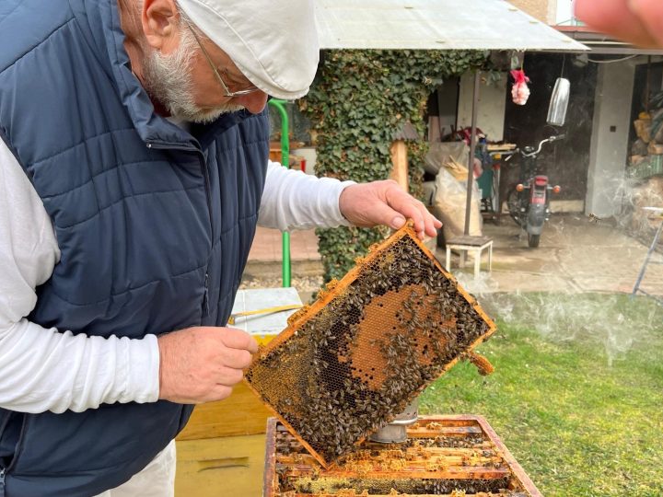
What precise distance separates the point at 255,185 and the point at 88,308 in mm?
726

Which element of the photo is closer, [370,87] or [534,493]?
[534,493]

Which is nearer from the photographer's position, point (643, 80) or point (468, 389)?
point (468, 389)

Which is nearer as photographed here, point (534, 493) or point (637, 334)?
point (534, 493)

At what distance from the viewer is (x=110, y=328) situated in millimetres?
1671

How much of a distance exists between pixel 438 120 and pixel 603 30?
1126 cm

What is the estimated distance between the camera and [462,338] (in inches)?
90.0

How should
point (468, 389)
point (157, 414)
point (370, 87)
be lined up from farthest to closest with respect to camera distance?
point (370, 87) > point (468, 389) > point (157, 414)

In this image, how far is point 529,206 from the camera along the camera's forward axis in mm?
10847

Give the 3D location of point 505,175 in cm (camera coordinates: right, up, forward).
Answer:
(310, 130, 1220)

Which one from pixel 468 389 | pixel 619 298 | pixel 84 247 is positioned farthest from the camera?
pixel 619 298

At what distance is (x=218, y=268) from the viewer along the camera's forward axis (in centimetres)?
192

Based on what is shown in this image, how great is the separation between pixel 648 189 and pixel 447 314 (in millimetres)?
10425

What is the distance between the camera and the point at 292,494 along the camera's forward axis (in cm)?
215

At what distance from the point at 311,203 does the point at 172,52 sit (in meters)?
0.95

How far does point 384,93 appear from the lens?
263 inches

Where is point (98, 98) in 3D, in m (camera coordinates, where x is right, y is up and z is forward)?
(-0.55, 0.35, 1.57)

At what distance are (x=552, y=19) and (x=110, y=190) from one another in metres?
13.4

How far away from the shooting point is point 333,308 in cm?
226

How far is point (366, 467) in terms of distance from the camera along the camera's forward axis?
232 cm

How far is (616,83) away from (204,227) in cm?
1184

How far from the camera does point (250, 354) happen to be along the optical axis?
6.11 feet

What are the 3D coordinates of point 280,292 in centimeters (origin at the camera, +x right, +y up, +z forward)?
(-29, -25, 385)
